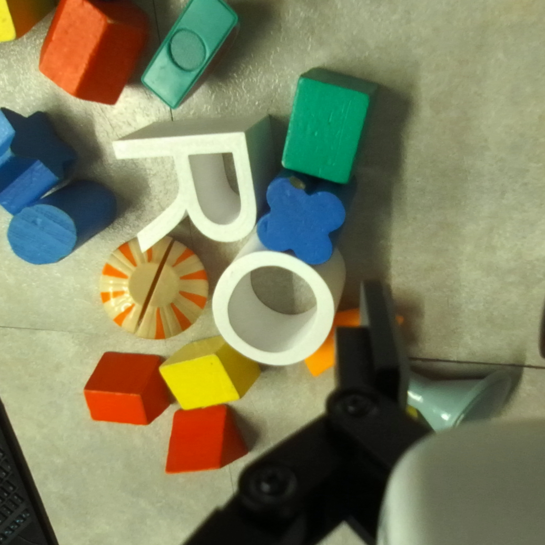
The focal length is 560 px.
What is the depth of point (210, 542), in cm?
9.0
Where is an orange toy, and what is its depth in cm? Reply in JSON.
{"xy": [125, 387], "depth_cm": 34.6}
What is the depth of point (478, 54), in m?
0.24
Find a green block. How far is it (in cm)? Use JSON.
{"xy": [332, 93], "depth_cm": 23.4}
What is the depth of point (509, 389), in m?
0.31
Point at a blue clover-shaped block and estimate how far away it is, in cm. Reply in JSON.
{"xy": [308, 200], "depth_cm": 25.0}
